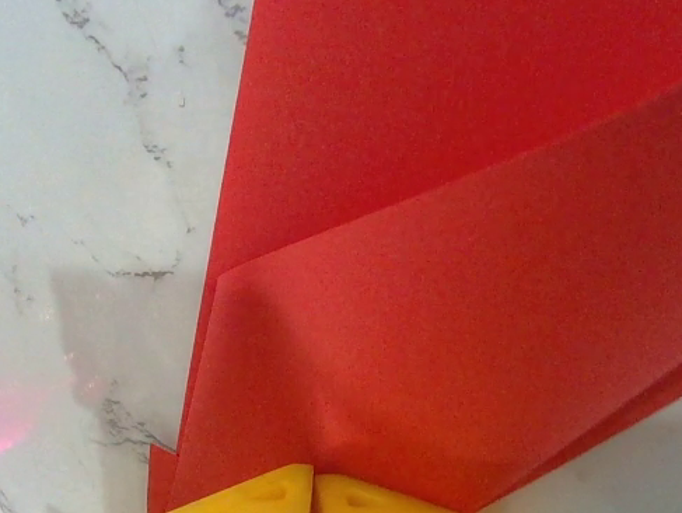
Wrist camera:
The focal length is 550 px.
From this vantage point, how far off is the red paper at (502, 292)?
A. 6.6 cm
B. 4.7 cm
A.
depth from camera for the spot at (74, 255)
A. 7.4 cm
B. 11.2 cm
B.
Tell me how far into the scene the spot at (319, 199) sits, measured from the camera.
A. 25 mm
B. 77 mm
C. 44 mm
B.
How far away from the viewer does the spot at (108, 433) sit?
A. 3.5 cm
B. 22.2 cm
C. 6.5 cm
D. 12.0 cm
D.
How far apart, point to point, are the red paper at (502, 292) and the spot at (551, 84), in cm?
2.3 cm
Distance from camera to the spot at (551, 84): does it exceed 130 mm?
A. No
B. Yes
A.
